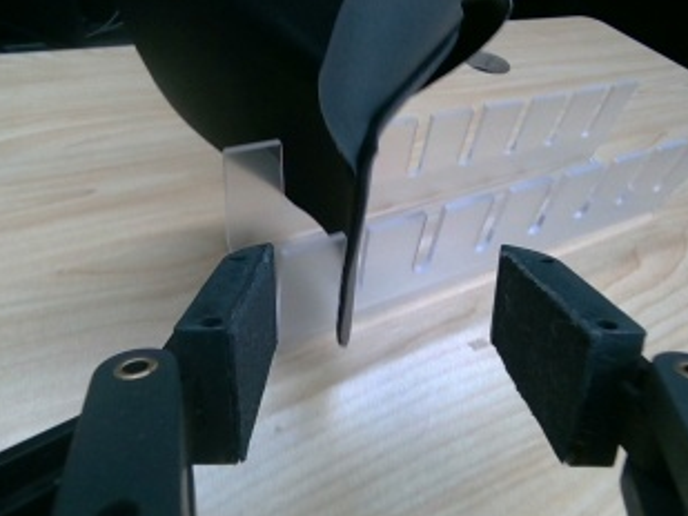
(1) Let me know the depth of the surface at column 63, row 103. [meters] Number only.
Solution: 0.326
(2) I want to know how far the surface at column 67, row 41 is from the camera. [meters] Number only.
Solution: 1.349
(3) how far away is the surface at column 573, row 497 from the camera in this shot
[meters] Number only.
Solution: 0.198
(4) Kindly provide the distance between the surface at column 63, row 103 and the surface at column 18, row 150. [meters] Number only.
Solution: 0.056
